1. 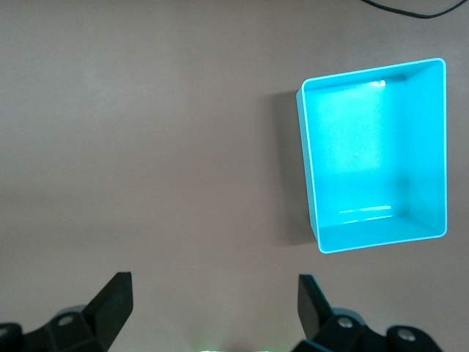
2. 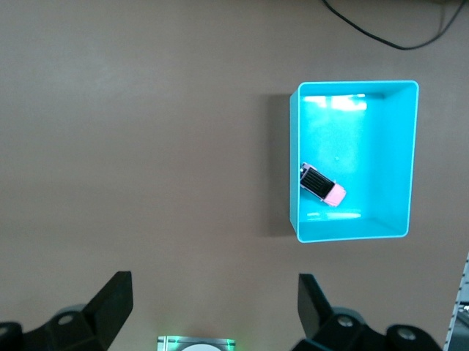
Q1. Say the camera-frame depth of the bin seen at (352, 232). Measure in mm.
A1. The camera's distance to the bin seen at (352, 232) comes out to 609 mm.

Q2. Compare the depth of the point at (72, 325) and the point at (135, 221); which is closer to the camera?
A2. Between the point at (72, 325) and the point at (135, 221), the one that comes first in depth is the point at (72, 325).

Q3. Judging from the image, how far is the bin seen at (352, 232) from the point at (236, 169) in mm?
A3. Going straight from the bin seen at (352, 232) to the point at (236, 169) covers 290 mm.

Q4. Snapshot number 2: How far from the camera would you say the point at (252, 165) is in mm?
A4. The z-distance from the camera to the point at (252, 165) is 652 mm.

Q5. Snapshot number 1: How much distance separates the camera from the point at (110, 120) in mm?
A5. The z-distance from the camera to the point at (110, 120) is 590 mm.

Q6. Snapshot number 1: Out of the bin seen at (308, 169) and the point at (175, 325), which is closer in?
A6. In the depth comparison of the bin seen at (308, 169) and the point at (175, 325), the closer one is the bin seen at (308, 169).

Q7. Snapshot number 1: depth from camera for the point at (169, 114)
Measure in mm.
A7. The distance from the camera to the point at (169, 114) is 585 mm.

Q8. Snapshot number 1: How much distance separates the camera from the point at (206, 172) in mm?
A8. The camera is separated from the point at (206, 172) by 608 mm.

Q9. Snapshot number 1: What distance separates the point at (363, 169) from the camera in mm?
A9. The camera's distance to the point at (363, 169) comes out to 598 mm.

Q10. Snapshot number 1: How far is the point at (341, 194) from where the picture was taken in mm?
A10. The point at (341, 194) is at a depth of 610 mm.

